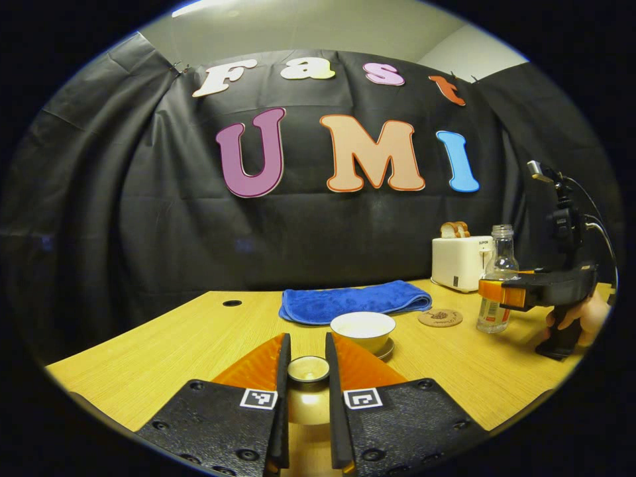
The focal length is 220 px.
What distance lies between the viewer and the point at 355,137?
0.634 meters

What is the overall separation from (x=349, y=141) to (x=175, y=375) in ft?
2.577

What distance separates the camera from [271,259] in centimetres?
65.4

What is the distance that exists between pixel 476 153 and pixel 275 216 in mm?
898

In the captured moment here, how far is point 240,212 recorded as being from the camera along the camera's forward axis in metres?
0.642

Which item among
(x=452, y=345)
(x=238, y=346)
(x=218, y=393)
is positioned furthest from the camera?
(x=238, y=346)

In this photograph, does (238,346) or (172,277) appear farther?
(172,277)

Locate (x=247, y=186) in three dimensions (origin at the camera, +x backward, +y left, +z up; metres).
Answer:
(-0.625, 0.221, 0.188)

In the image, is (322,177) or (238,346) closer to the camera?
(238,346)

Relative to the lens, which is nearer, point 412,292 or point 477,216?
point 412,292

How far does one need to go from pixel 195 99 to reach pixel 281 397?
107.5 cm

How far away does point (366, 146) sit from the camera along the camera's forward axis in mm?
636

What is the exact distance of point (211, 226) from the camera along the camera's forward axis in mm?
635

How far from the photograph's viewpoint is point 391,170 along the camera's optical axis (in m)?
0.648

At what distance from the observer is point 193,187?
0.624m

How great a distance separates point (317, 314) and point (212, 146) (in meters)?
0.702

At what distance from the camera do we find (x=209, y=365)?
0.212m

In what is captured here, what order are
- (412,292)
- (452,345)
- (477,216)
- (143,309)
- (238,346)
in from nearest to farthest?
(452,345), (238,346), (412,292), (143,309), (477,216)

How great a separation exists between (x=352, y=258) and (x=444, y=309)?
346 mm

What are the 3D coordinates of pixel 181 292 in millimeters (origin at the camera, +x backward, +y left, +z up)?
(-602, 474, -211)

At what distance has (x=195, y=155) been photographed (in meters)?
0.618

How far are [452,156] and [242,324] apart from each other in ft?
3.052

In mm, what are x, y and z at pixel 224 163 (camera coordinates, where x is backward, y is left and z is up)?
(-623, 313, 291)
